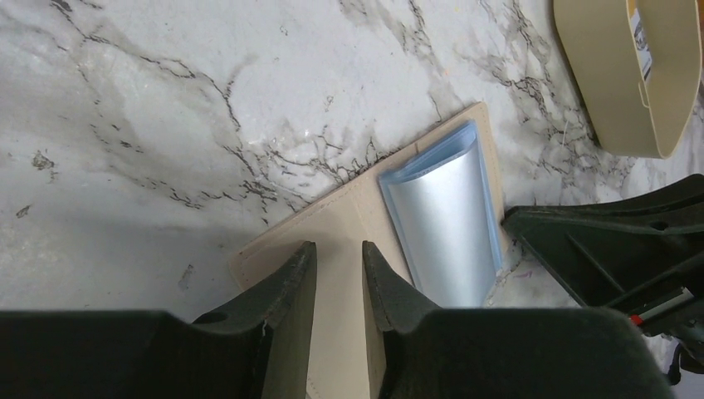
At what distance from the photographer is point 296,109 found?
0.14m

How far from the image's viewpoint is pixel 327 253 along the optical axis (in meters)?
0.16

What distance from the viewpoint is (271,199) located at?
5.59 inches

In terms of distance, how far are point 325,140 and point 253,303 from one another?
0.283 feet

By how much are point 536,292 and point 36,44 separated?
0.32 metres

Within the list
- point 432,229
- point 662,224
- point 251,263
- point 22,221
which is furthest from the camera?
point 662,224

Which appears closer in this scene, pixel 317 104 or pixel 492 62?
pixel 317 104

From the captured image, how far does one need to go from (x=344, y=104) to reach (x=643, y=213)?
0.645 feet

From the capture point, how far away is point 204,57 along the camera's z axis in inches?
4.70

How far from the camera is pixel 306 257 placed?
0.396 ft

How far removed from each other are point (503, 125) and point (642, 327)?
0.14m

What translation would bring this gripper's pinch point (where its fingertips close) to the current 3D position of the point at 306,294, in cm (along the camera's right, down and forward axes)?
(-0.8, 1.0, -3.5)

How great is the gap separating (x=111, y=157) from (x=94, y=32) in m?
0.04

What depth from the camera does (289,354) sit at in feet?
0.28

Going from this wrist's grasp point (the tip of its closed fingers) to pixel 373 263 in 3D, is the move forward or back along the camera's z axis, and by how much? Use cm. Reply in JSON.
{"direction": "back", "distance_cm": 3.6}

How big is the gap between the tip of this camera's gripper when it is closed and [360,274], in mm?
31

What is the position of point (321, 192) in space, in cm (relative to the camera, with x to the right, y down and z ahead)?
(-1.5, -0.5, 15.5)

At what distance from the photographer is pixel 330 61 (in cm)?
14.7

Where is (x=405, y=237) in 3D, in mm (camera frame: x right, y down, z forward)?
(25, 17, 183)

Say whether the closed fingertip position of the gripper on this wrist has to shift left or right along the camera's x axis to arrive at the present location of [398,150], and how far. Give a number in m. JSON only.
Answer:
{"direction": "right", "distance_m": 0.028}

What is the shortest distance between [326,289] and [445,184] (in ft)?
0.25

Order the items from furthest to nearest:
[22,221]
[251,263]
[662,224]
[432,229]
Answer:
[662,224], [432,229], [251,263], [22,221]

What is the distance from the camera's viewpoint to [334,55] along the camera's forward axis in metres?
0.15

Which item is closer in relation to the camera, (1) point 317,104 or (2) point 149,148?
(2) point 149,148

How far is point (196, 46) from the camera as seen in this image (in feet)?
0.39

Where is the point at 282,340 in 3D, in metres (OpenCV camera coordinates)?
(-0.016, 0.029, 0.077)

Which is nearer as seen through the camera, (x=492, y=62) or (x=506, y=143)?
(x=492, y=62)
